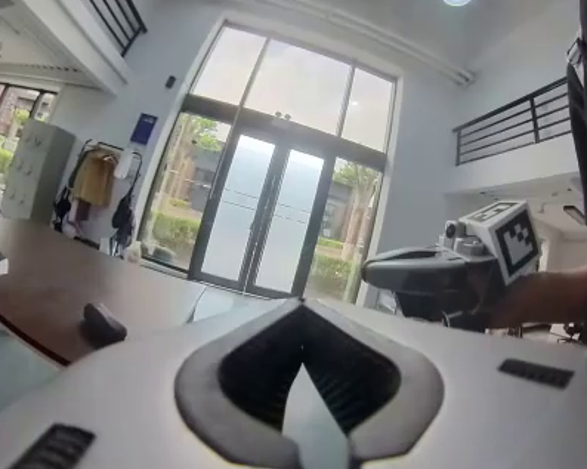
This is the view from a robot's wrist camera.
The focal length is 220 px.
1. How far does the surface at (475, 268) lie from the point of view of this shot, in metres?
Close to 0.19 m.
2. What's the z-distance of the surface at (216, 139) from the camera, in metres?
Estimated at 3.18 m.
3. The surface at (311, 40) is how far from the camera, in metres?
I'd say 3.06 m.
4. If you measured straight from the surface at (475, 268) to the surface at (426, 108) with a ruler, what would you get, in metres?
About 4.47 m, straight-line.
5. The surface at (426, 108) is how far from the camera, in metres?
3.28 m from the camera.
